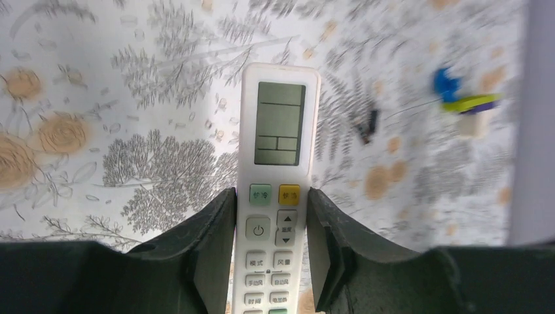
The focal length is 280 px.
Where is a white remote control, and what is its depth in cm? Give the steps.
Pixel: (280, 93)
Edge pixels: (237, 188), (307, 191)
Apparent span = sqrt((307 - 237)^2 + (191 - 188)^2) = 70 px
Actual span ≈ 3.4 cm
Depth = focal length * actual span / apparent span = 280 * 3.4 / 70 = 13.6 cm
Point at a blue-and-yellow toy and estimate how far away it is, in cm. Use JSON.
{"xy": [470, 104], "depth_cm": 39.3}
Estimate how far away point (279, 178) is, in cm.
13.4
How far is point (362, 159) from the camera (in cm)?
34.9
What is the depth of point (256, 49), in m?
0.262
